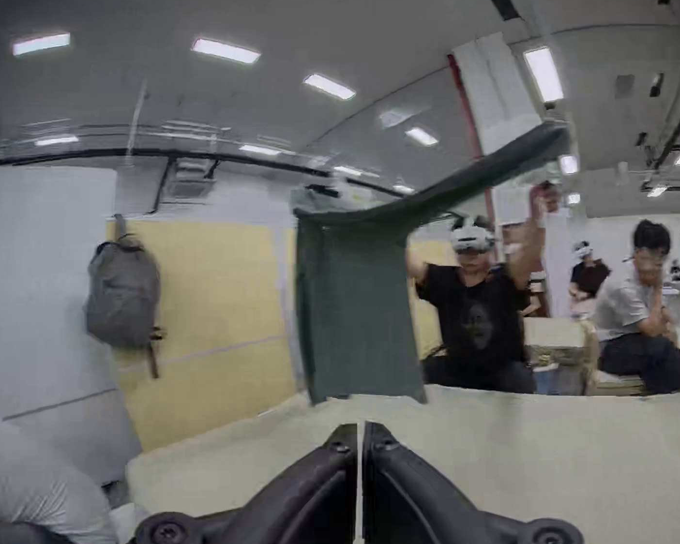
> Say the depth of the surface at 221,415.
123.9 centimetres
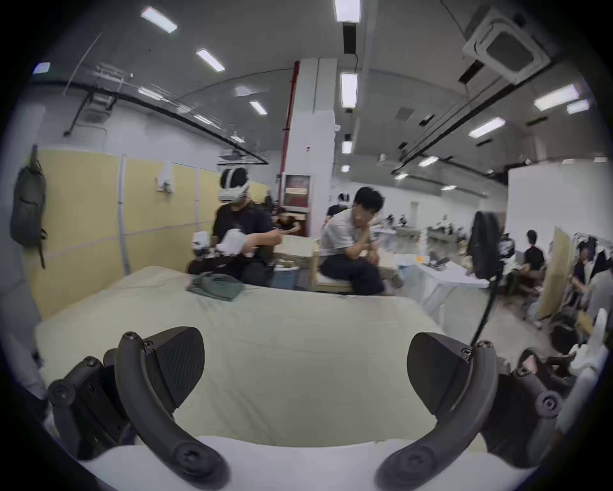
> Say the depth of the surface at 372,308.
90.7 centimetres
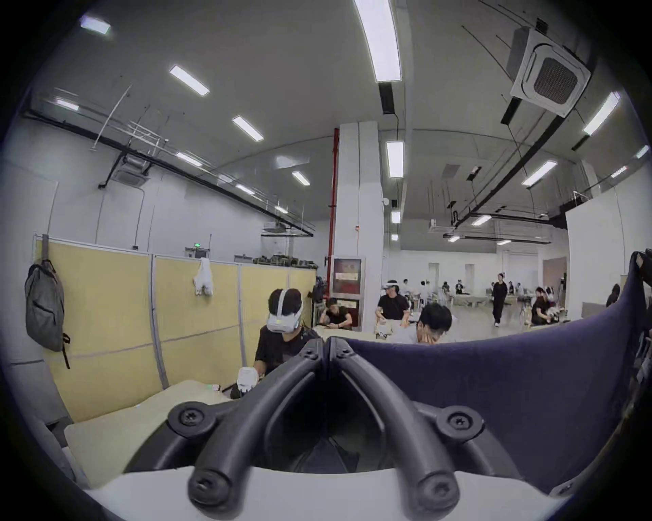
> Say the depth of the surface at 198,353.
136.5 centimetres
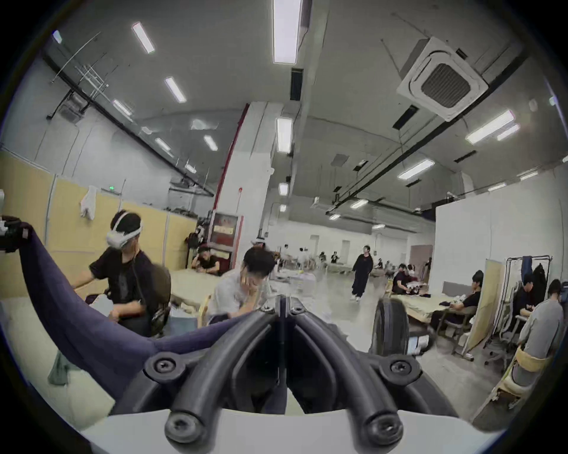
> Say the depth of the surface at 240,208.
387.7 centimetres
